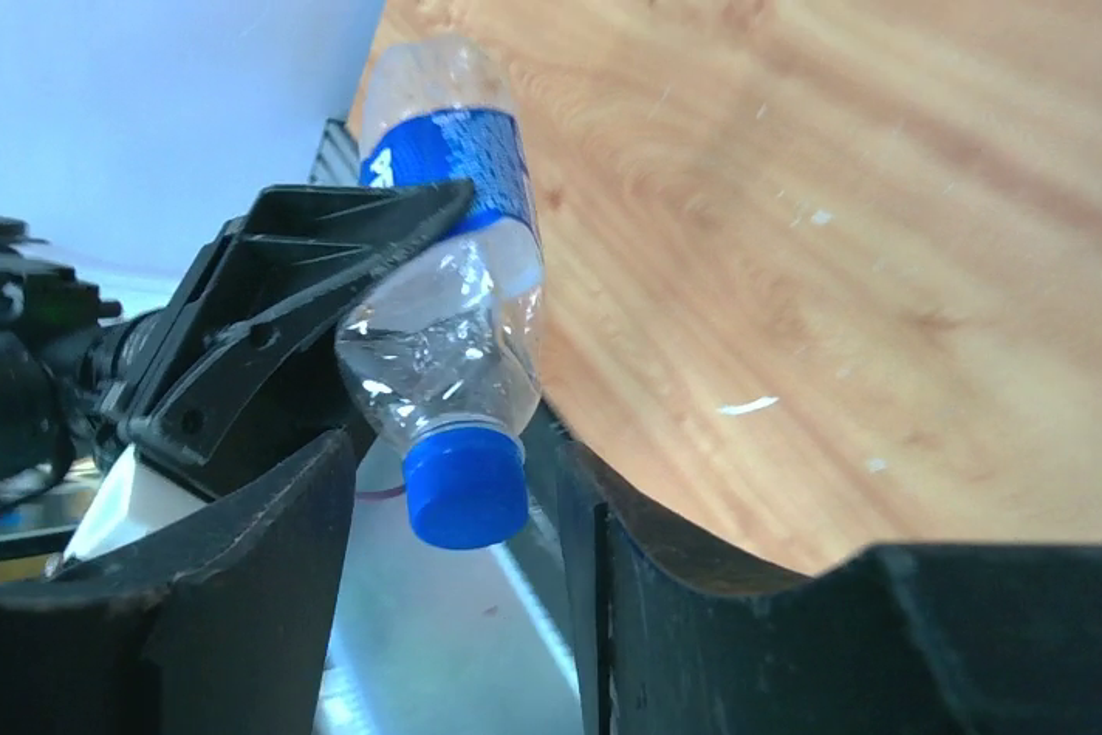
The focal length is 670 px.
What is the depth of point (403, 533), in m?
0.662
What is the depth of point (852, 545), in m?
0.328
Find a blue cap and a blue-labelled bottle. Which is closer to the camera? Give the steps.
Blue cap: pixel (465, 480), depth ≈ 15.3 cm
Blue-labelled bottle: pixel (438, 336), depth ≈ 18.0 cm
Compare the depths: 15.3 < 18.0
Answer: blue cap
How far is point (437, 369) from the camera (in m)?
0.176
